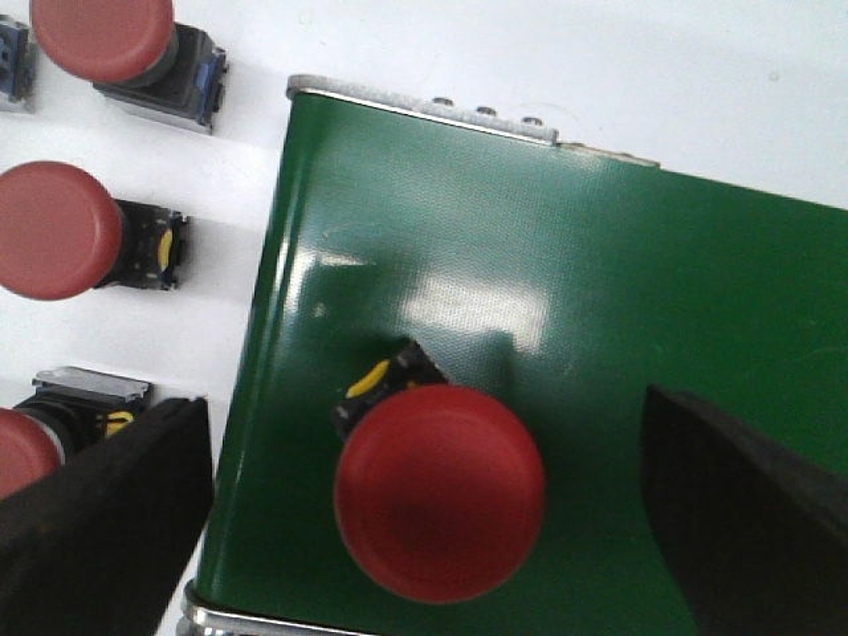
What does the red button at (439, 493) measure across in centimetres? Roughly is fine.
4 cm.
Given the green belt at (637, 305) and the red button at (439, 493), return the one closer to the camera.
The red button.
